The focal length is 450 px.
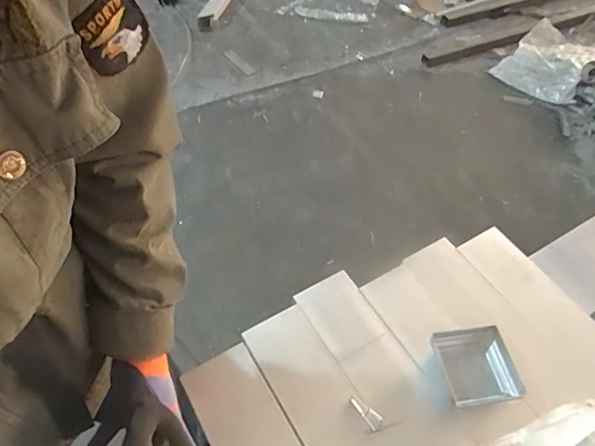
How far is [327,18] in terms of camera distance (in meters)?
2.363

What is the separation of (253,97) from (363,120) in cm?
50.4

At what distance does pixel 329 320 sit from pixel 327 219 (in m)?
0.969

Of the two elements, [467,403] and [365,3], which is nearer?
[467,403]

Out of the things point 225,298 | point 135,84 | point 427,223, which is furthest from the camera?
point 427,223

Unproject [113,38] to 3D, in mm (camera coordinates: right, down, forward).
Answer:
(-139, -139, 337)

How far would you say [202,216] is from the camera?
5.381ft

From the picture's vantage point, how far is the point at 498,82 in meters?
2.196

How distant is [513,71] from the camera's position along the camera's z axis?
2.184m

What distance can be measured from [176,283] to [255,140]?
4.691 feet

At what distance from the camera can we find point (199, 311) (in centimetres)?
143.7

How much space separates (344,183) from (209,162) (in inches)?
21.57

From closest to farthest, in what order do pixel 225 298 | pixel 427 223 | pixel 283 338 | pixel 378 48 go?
1. pixel 283 338
2. pixel 225 298
3. pixel 427 223
4. pixel 378 48

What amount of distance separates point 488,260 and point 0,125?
713mm

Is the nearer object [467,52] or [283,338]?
[283,338]

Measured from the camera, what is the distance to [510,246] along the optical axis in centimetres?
77.9

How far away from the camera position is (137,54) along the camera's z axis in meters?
0.368

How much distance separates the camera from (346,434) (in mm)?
582

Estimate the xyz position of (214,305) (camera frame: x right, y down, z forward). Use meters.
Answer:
(-0.272, 0.271, 1.457)

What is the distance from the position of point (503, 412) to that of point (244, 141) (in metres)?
1.488

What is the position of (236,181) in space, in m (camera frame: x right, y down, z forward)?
(-0.236, -0.161, 1.732)

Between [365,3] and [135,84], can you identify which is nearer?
[135,84]

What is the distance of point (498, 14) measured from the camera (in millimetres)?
2466
